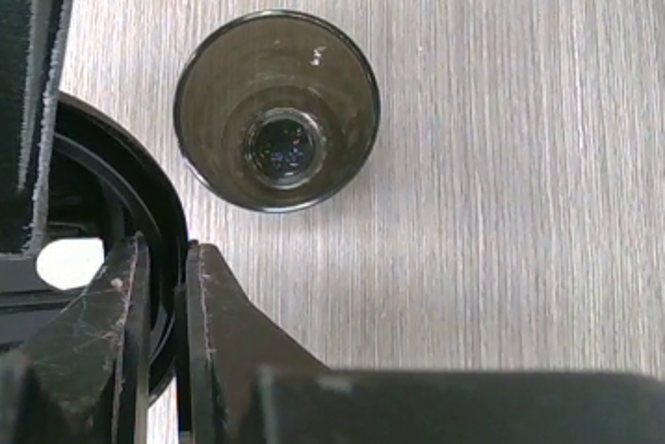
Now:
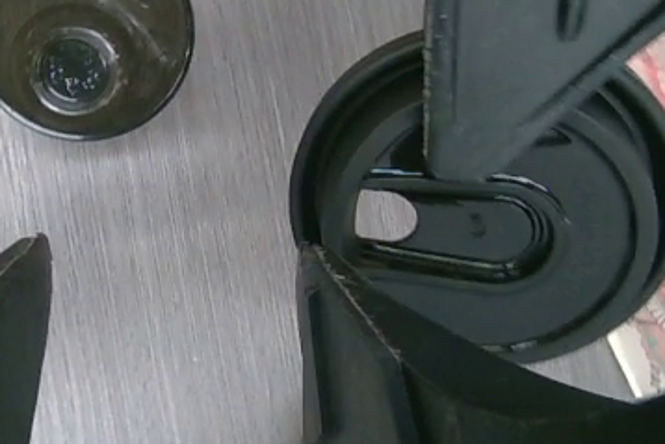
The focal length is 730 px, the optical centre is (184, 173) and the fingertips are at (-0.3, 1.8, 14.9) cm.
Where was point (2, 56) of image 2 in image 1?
[213, 134]
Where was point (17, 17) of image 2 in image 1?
[230, 100]
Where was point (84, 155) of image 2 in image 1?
[278, 227]
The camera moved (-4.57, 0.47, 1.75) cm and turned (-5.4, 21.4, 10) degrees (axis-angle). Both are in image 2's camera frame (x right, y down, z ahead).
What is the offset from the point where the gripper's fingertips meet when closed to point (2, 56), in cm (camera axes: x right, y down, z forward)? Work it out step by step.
Match in image 1: (213, 134)
Lens distortion: small
With the camera's turn undone = (213, 134) rotated by (5.4, -21.4, -10) degrees = (-83, 80)
Disparity in x = -83 - 2 = -85 px
Pixels from centre = -83 - 184 = -267 px
Depth = (focal length * move right - pixels from centre * move ahead) / disparity = (730 * (-4.57) - (-267) * 1.75) / (-85) = (-3336.1 - (-467.25)) / (-85) = -2868.85 / (-85) = 33.8 cm
Right of the camera = (x - centre x) * depth / focal length = (2 - 184) * 33.8 / 730 = -8.4 cm
Down from the camera = (y - centre y) * depth / focal length = (56 - 173) * 33.8 / 730 = -5.4 cm
Offset = (right, down, depth) - fingertips = (-8.4, -5.4, 33.8) - (-0.3, 1.8, 14.9) = (-8.1, -7.2, 18.9) cm
Between the fingers? no
